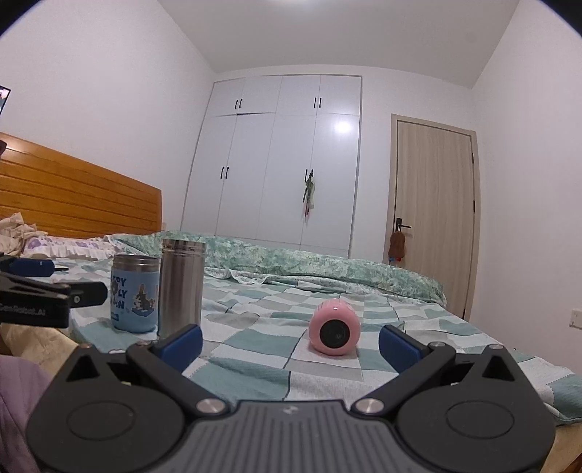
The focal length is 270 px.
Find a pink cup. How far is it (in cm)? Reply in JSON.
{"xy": [335, 328], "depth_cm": 39.7}
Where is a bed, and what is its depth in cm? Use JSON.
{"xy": [255, 349], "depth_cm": 37.9}
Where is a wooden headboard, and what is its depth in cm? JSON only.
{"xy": [73, 196], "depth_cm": 125.6}
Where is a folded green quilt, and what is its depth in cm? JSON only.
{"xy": [327, 265], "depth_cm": 120.9}
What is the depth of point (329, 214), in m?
2.38
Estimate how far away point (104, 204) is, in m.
1.56
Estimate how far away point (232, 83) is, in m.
2.61
